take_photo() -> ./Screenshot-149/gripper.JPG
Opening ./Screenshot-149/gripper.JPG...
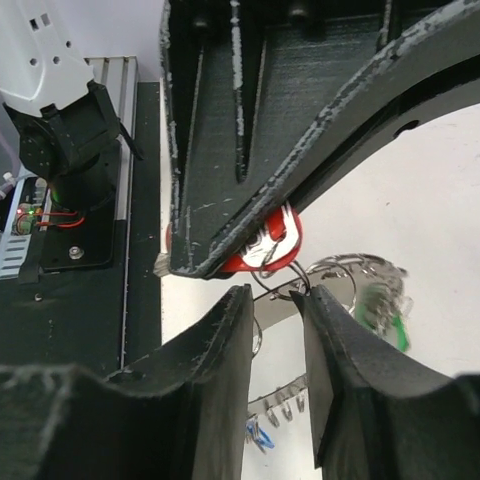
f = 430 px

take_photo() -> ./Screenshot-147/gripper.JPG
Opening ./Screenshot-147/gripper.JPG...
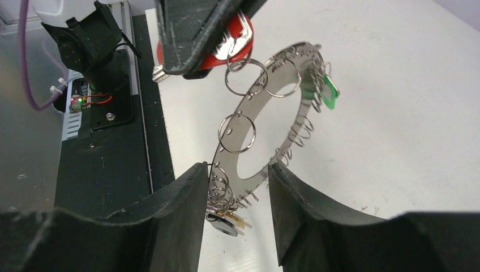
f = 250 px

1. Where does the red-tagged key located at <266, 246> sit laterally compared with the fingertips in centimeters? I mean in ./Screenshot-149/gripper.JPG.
left: 0.3 cm
